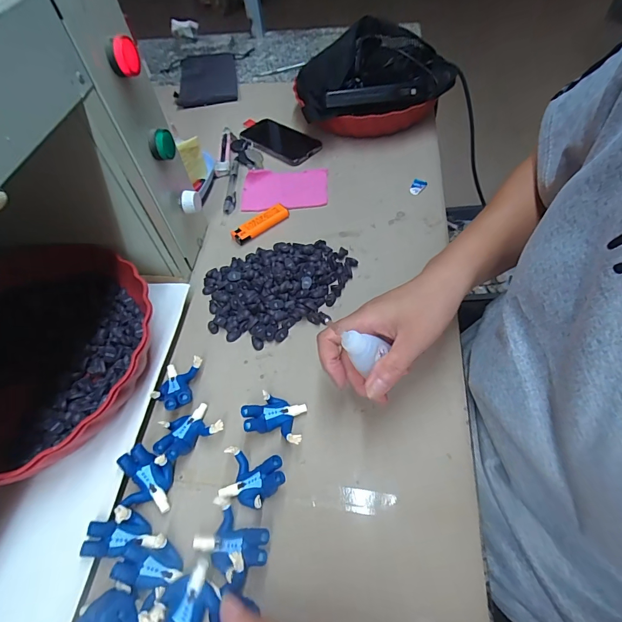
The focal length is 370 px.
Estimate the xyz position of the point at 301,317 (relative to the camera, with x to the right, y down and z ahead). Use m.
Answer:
(-0.010, 0.007, 0.404)

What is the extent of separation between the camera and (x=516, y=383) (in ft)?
0.911

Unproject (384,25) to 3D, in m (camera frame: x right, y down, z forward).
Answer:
(0.133, -0.518, 0.679)

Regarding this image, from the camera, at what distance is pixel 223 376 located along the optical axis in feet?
1.245

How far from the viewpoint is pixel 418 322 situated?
0.298 m

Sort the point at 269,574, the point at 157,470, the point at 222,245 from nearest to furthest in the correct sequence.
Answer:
the point at 269,574, the point at 157,470, the point at 222,245

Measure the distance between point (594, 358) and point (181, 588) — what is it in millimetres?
308

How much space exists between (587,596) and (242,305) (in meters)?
0.383

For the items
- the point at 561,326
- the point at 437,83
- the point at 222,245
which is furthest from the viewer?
the point at 437,83

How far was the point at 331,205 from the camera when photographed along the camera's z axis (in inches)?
20.28

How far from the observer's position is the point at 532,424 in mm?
264

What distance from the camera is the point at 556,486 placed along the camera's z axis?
249 mm

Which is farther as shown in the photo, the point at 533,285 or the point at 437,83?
the point at 437,83

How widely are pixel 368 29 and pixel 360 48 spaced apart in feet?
0.100

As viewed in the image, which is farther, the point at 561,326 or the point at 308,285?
the point at 308,285

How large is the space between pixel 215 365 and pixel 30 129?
24.2cm

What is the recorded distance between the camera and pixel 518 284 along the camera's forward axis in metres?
0.282

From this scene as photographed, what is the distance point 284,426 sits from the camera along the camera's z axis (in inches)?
13.04

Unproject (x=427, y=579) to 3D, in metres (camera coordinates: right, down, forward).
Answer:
(0.083, 0.192, 0.267)

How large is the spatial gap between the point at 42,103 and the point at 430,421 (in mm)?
385

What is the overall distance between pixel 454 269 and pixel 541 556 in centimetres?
23.8

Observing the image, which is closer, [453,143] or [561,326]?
[561,326]

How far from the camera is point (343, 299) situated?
0.421 m
